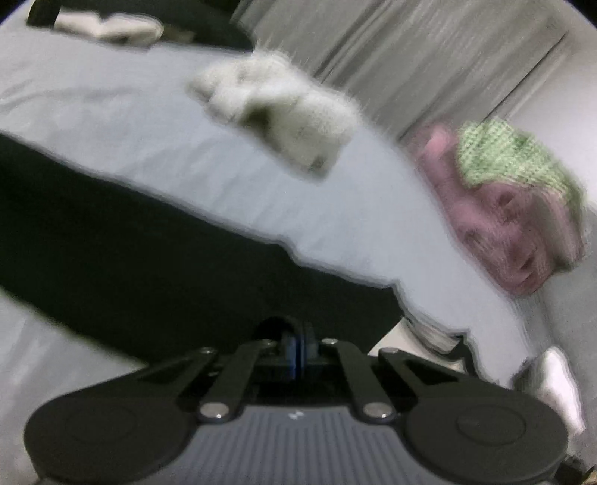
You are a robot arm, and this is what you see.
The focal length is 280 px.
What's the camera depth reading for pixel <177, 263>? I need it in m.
0.16 metres
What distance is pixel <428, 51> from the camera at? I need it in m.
1.43 metres
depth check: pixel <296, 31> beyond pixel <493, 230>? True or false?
true
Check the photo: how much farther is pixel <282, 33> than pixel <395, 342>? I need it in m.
1.29 metres
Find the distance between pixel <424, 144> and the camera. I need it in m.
1.56 metres
